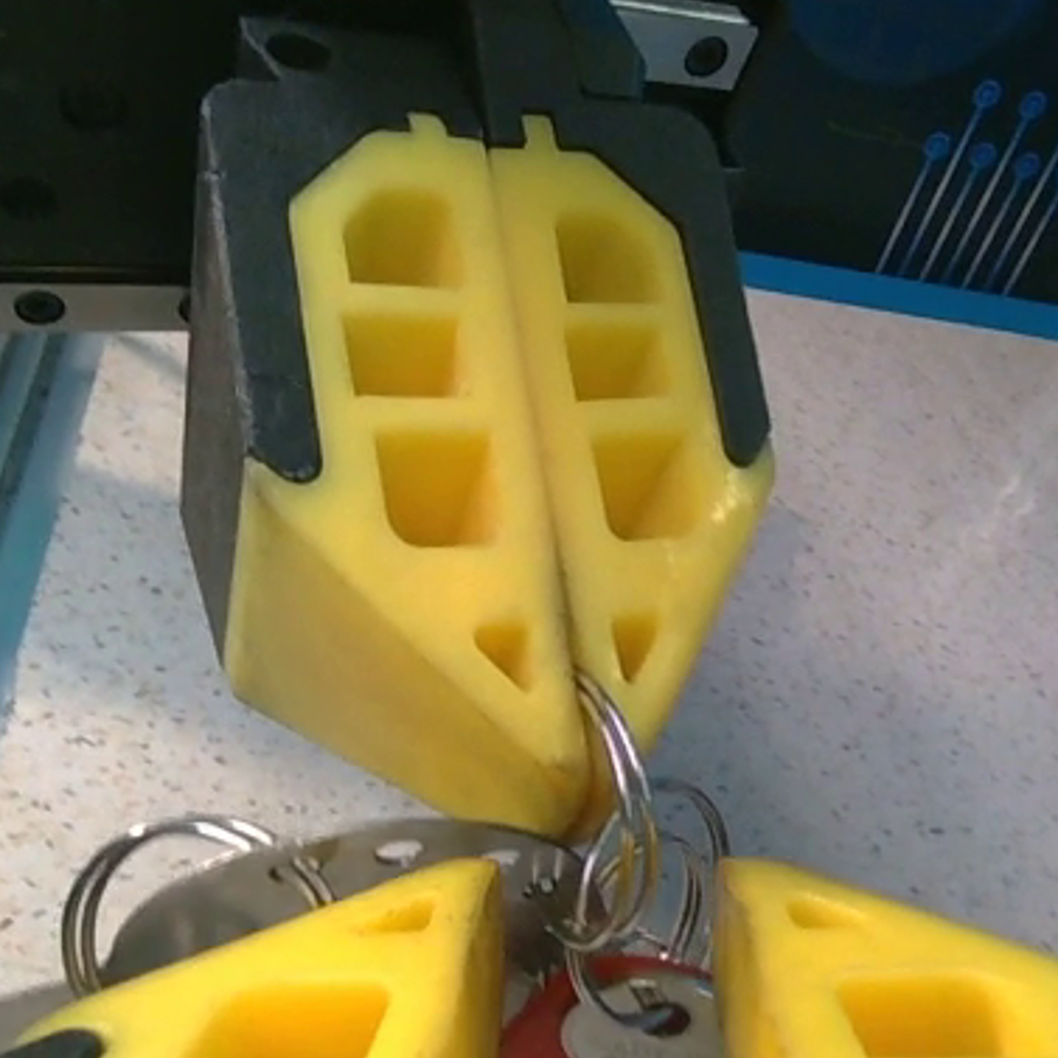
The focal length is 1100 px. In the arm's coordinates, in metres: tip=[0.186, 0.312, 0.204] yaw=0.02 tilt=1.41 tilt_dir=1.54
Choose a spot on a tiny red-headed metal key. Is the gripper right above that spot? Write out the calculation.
Tiny red-headed metal key: pixel (543, 1025)
Spot straight below the gripper: (582, 970)
Error right in the image ≈ -0.002 m
Error up in the image ≈ -0.003 m
Image right, in the arm's axes = (cos(yaw), sin(yaw)) = (cos(0.02), sin(0.02)) = (1.000, 0.020)
Image up, in the arm's axes = (-sin(yaw), cos(yaw)) = (-0.020, 1.000)
Move = error right × image right + error up × image up = -0.002 × (1.000, 0.020) + (-0.003) × (-0.020, 1.000) = (-0.002, -0.003) m
Target = tip + move = (0.186, 0.312) + (-0.002, -0.003) = (0.184, 0.309) m
Distance to move = √((-0.002)² + (-0.003)²) = 0.004 m
Lined up (within 0.02 m)? 0.004 < 0.02, so yes
